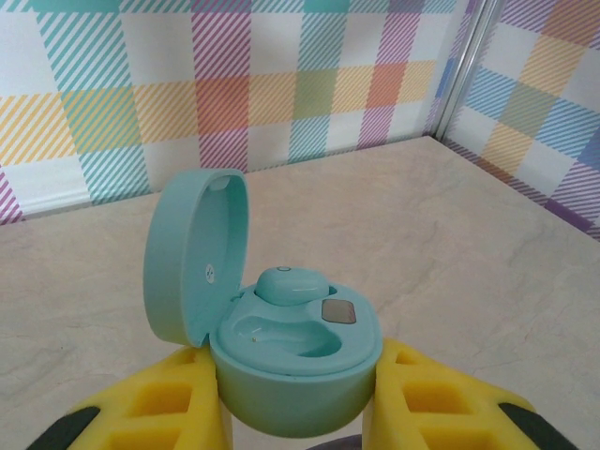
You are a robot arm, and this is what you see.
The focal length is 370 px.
Prompt: Where along the depth axis is the surface at (584, 65), counting from the camera, in centimeters?
Response: 64.6 cm

Prompt: What distance is the surface at (439, 321) from the camera at, in centimeters?
Response: 45.6 cm

Prompt: The surface at (318, 304) and the surface at (492, 260): distance, in centimeters?
Response: 54.9 cm

Prompt: Tell me the distance from the camera to the surface at (318, 304). I need it in centimeters.
Response: 9.6 cm

Prompt: The surface at (485, 170) or the surface at (543, 277): which one is farther away from the camera?
Response: the surface at (485, 170)

